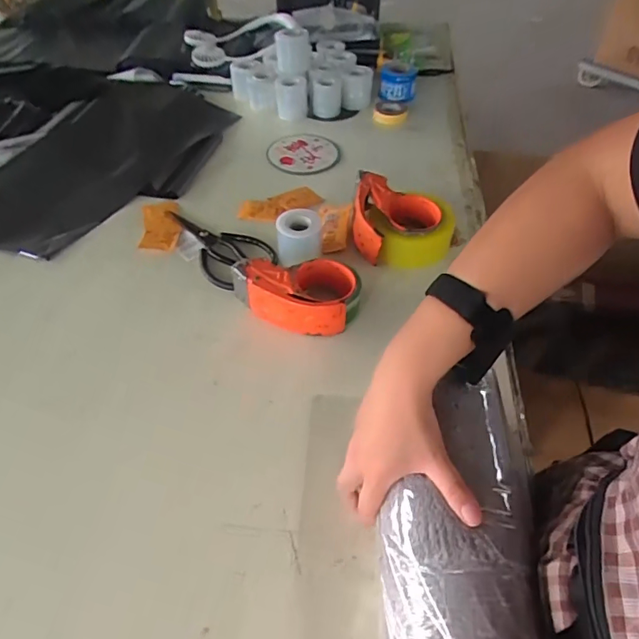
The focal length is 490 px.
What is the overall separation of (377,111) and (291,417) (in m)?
0.77

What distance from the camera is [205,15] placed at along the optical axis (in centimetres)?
133.5

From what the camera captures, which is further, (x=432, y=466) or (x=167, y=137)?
(x=167, y=137)

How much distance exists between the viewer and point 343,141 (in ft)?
3.31

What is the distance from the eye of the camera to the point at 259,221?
0.79 metres

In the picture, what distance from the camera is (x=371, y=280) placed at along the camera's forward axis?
0.71 meters

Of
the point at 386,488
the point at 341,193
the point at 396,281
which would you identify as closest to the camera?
the point at 386,488

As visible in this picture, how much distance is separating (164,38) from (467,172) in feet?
2.62

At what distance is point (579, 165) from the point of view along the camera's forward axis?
0.35m

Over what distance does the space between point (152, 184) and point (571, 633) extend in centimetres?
80.3

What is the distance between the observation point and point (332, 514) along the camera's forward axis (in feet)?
1.58

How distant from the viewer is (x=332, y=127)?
3.404 ft

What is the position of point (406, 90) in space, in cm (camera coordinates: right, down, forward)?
(19.9, -52.3, 111.2)

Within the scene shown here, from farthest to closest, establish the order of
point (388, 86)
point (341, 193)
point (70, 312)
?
1. point (388, 86)
2. point (341, 193)
3. point (70, 312)

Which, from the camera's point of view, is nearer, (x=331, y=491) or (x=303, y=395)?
(x=331, y=491)

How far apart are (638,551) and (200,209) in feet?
2.32

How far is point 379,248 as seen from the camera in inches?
27.51

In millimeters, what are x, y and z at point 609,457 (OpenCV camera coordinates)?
(255, 122, 428)

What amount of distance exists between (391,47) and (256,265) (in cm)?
88.9

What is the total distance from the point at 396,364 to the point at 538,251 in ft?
0.45

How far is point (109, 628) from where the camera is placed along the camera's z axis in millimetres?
417

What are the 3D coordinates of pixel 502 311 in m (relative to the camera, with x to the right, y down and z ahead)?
(0.144, -0.006, 0.384)

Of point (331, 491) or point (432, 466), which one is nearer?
point (432, 466)
